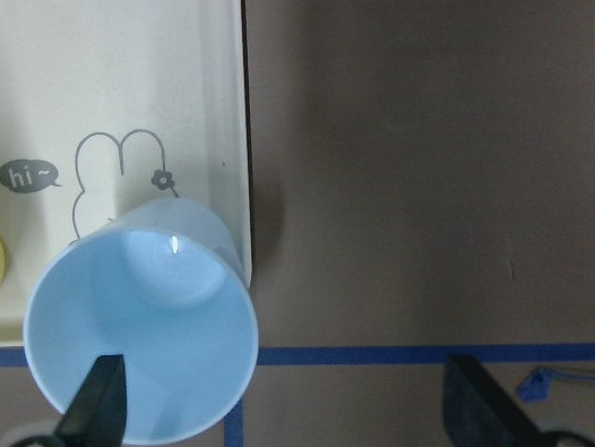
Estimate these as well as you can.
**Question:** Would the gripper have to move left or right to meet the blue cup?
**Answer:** The answer is left.

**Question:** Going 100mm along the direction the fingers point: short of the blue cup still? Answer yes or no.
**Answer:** No

